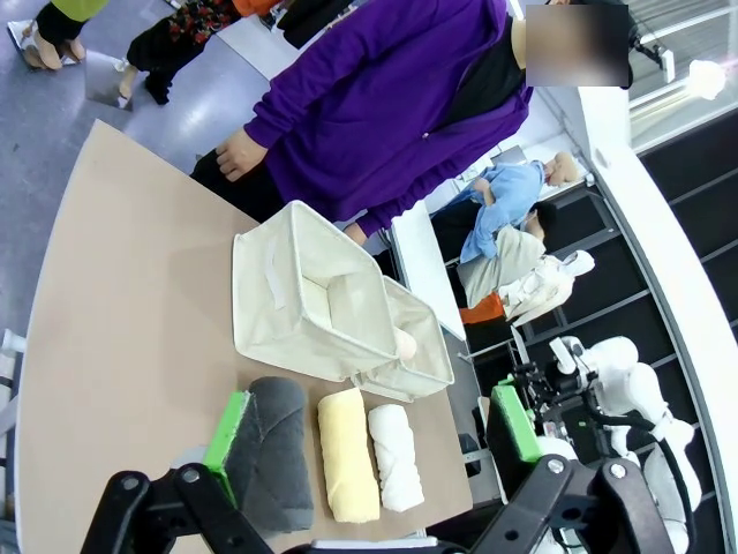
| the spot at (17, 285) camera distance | 97.4 centimetres |
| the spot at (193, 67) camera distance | 224.6 centimetres |
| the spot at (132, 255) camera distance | 47.5 centimetres |
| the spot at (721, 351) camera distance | 309.7 centimetres |
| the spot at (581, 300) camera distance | 427.2 centimetres |
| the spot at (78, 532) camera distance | 27.3 centimetres |
